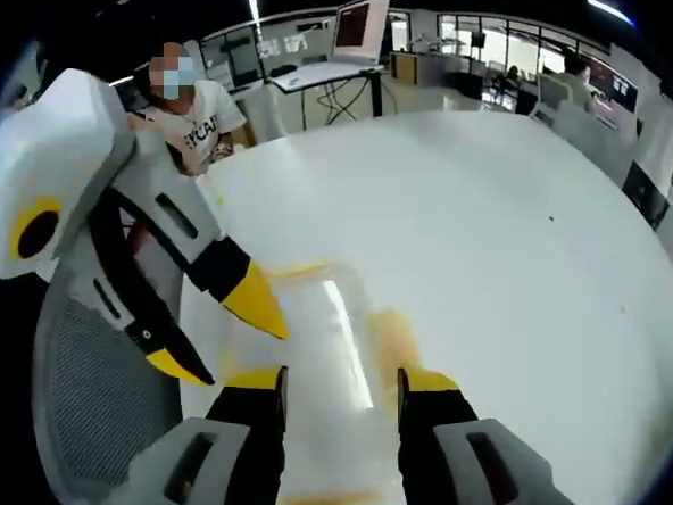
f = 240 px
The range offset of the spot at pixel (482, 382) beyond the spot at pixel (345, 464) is 2.7 centimeters.
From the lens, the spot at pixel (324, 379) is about 20.3 centimeters away.
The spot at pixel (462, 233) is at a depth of 29.6 centimeters.
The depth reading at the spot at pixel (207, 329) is 25.0 centimeters.
